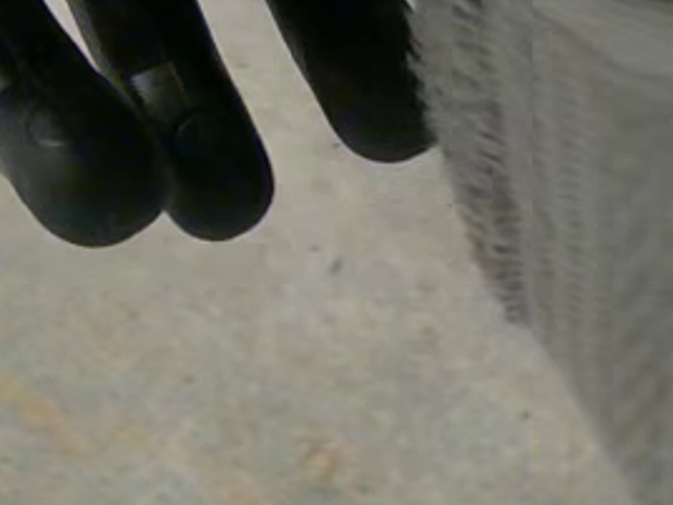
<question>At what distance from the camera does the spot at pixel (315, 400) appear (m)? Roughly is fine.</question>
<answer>0.70 metres, roughly.</answer>
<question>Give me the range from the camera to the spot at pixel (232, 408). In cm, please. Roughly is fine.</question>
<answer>70 centimetres.</answer>
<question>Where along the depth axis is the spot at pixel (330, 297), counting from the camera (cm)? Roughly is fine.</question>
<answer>Roughly 71 centimetres.</answer>
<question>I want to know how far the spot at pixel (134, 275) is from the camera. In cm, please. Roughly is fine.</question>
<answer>72 centimetres, roughly.</answer>
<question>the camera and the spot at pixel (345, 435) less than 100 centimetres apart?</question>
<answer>Yes.</answer>
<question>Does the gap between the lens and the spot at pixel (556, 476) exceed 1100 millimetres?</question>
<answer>No.</answer>
